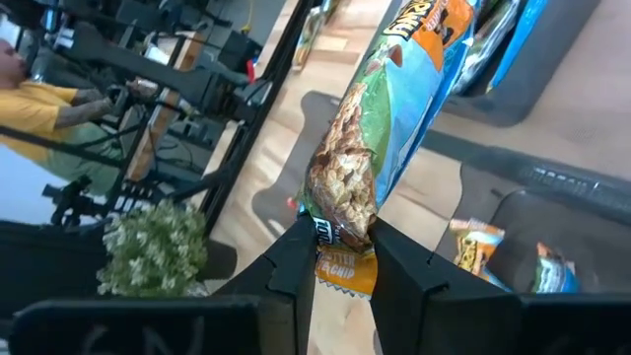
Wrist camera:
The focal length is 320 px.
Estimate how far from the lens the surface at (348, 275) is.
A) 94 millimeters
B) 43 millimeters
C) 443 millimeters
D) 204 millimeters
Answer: A
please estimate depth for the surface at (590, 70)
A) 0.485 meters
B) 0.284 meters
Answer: B
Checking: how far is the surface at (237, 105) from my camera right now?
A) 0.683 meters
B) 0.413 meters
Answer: A
